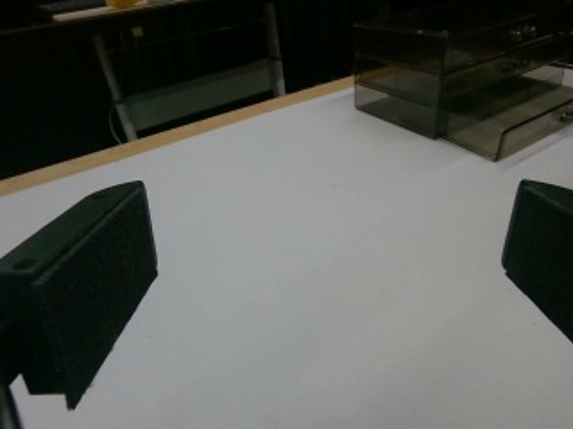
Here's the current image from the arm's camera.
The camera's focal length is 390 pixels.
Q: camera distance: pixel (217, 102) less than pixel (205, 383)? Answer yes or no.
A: no
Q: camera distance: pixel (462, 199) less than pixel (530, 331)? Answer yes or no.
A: no
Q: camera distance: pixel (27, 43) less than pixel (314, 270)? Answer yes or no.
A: no
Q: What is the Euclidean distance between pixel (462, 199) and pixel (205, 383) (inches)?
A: 9.5 inches
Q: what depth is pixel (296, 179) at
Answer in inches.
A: 14.6 inches
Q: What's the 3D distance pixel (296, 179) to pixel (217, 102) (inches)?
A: 63.3 inches
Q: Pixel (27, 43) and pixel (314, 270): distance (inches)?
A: 46.0 inches
